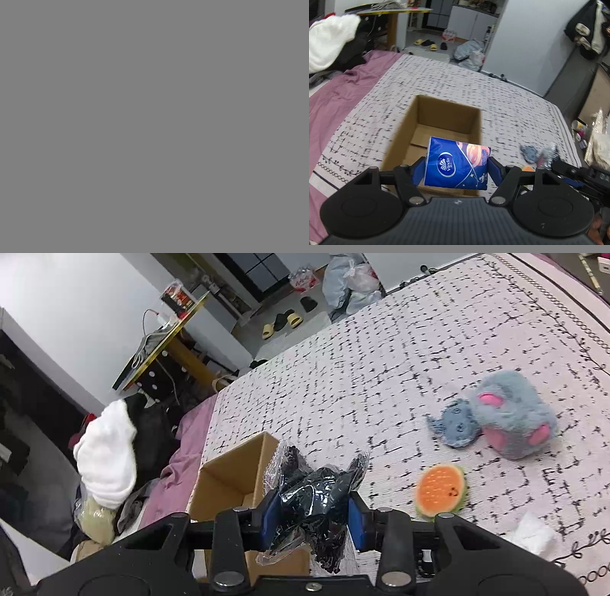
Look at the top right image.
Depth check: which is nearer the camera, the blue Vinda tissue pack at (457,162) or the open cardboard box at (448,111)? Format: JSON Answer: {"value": "blue Vinda tissue pack"}
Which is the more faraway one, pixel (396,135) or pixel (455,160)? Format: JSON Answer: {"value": "pixel (396,135)"}
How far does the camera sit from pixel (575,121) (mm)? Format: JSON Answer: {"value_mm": 669}
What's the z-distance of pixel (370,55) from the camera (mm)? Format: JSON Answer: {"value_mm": 584}
